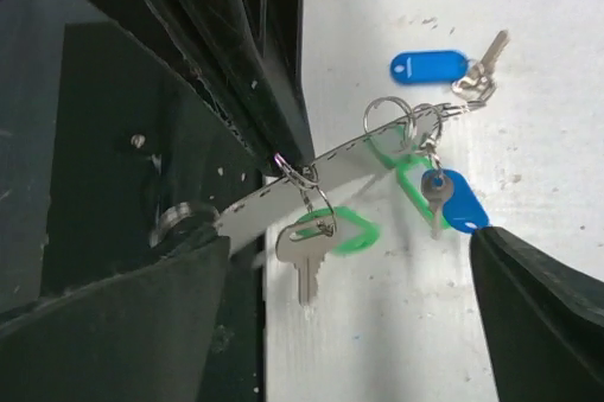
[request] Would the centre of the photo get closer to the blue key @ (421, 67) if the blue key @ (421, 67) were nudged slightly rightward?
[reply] no
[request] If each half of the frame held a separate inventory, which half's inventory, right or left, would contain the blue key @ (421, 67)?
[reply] right
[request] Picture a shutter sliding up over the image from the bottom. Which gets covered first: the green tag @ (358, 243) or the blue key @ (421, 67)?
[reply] the green tag
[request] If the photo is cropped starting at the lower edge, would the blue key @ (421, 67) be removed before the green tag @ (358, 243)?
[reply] no
